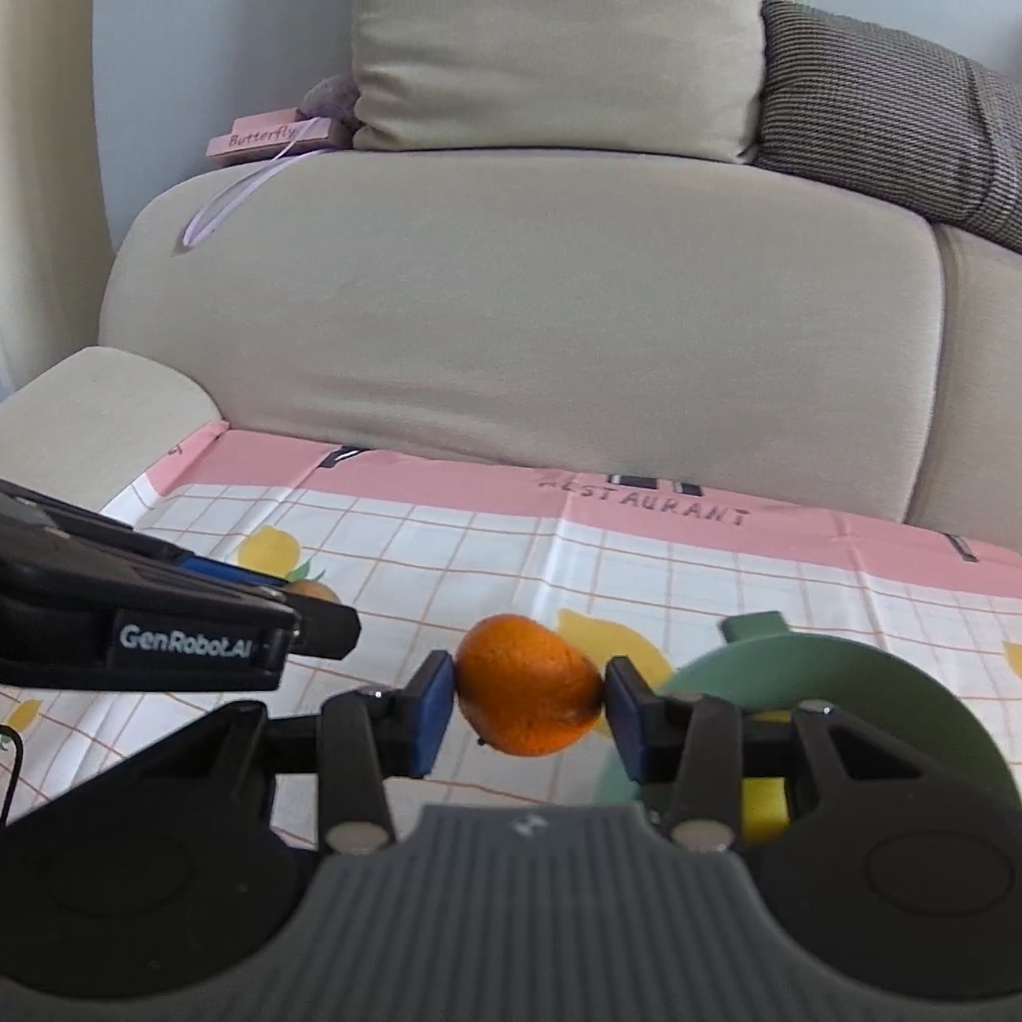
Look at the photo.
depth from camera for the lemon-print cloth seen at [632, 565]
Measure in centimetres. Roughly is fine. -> Around 41 centimetres.
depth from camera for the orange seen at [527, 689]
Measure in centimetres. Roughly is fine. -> Around 13 centimetres.
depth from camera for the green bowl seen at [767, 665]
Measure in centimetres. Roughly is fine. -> Around 25 centimetres.
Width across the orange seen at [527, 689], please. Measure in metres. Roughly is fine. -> Around 0.04 metres.
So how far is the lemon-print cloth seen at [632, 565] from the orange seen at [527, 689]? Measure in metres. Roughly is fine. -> Around 0.28 metres.
